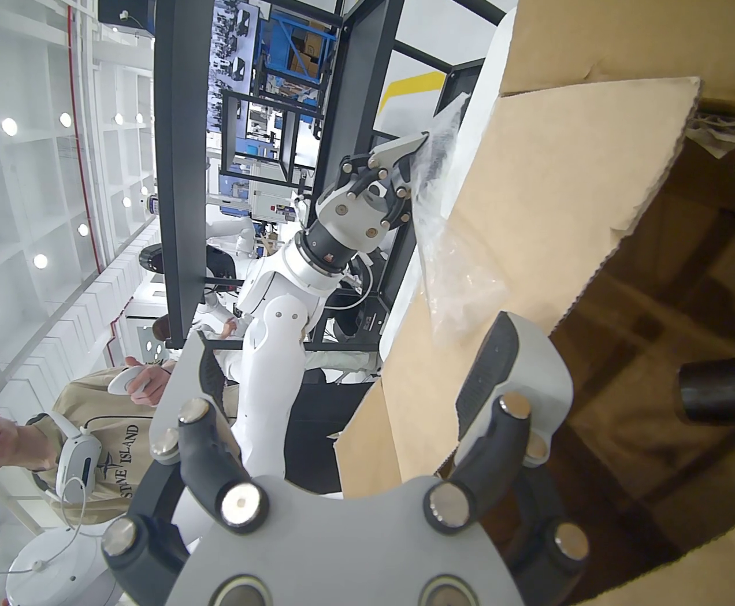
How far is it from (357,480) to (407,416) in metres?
0.106

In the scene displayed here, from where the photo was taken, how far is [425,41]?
1.540 m

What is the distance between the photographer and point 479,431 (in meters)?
0.074

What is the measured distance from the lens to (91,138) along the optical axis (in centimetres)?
333.6

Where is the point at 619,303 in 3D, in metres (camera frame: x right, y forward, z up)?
(0.204, 0.222, -0.002)

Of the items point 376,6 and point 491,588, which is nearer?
point 491,588

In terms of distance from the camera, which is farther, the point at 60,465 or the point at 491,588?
the point at 60,465

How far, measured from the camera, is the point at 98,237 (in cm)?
386.7

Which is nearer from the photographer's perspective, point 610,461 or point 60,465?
point 610,461

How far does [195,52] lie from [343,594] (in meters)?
0.762

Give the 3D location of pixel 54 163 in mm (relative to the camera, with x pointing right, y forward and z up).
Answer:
(-3946, 3057, 1767)

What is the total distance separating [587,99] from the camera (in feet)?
0.349

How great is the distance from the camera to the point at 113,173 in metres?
3.977

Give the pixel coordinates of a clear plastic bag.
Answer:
(454, 268)

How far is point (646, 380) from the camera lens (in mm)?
204

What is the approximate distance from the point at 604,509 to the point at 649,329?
5.79 inches

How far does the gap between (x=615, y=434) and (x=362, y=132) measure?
1.883 ft

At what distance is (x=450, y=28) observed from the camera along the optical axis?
1.345 meters
